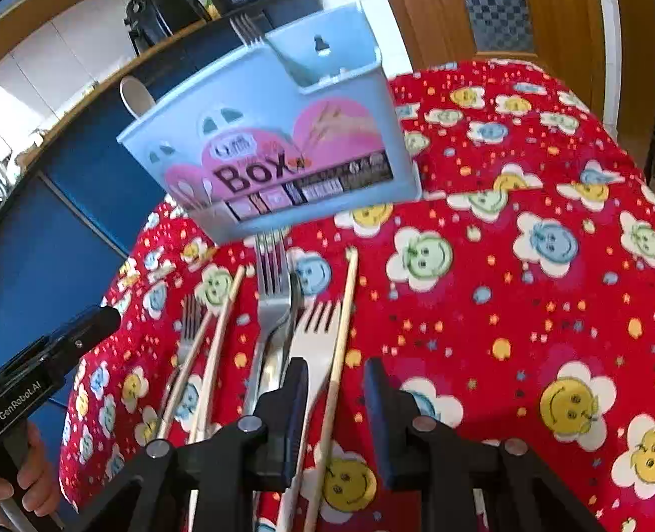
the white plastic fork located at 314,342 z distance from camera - 0.160 m
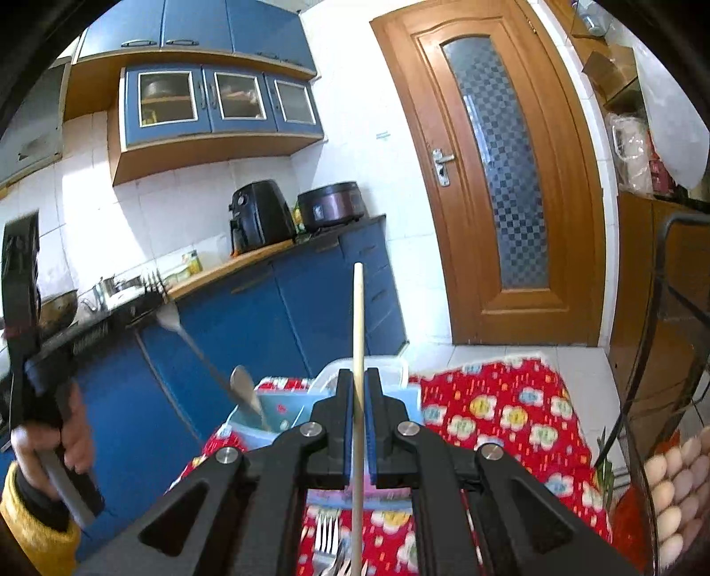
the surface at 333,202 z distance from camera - 1.184 m
